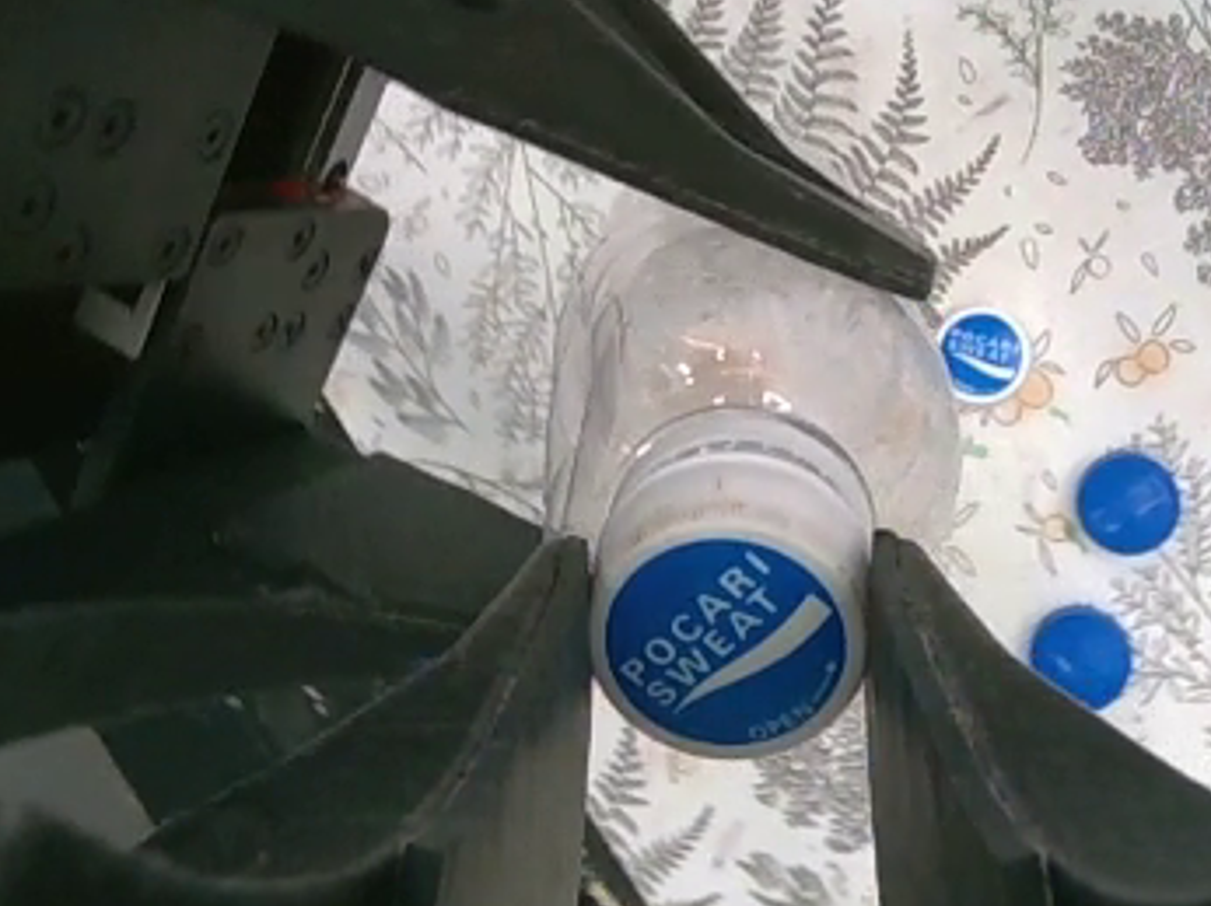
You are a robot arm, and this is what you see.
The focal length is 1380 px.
### If a detector's box for the white cap near (736, 536) landed squarely on the blue cap near (1125, 498), is the box displaced to the right or left of where it belongs?
Right.

### If the blue cap near (1125, 498) is towed to the right on screen, is it being pulled toward the white cap near (736, 536)?
No.

### Which of the bottle near (754, 414) or the blue cap near (1125, 498) could the wrist camera touch with a shorter straight move?
The bottle.

